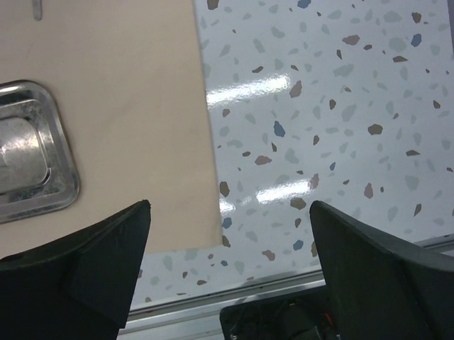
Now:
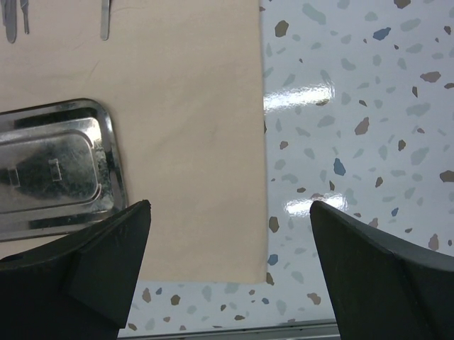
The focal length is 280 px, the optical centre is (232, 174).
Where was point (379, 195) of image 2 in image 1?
[317, 152]
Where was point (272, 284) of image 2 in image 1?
[229, 246]
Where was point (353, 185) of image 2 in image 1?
[293, 145]
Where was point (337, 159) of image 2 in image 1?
[276, 122]
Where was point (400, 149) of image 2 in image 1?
[331, 108]
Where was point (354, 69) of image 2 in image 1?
[283, 37]
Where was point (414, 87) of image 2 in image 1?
[338, 50]
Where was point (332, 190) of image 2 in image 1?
[274, 151]
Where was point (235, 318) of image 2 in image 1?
[198, 283]
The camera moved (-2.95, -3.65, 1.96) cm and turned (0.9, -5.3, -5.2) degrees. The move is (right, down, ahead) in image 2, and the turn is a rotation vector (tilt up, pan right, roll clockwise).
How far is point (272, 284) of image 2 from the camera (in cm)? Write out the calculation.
Same point in image 1: (229, 246)
Lens distortion: small
Without the rotation = (229, 246) rotated by (-0.9, 5.3, 5.2) degrees = (248, 251)
Parallax in y = 251 - 284 = -33 px
Pixels from centre = 251 - 174 = 77 px
Depth = (focal length * move down - pixels from centre * move ahead) / parallax = (280 * (-3.65) - 77 * 1.96) / (-33) = (-1022 - 150.92) / (-33) = -1172.92 / (-33) = 35.5 cm
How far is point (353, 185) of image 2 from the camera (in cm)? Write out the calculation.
Same point in image 1: (293, 145)
Lens distortion: small
Without the rotation = (293, 145) rotated by (-0.9, 5.3, 5.2) degrees = (323, 156)
Parallax in x = 323 - 353 = -30 px
Pixels from centre = 323 - 232 = 91 px
Depth = (focal length * move right - pixels from centre * move ahead) / parallax = (280 * (-2.95) - 91 * 1.96) / (-30) = (-826 - 178.36) / (-30) = -1004.36 / (-30) = 33.5 cm
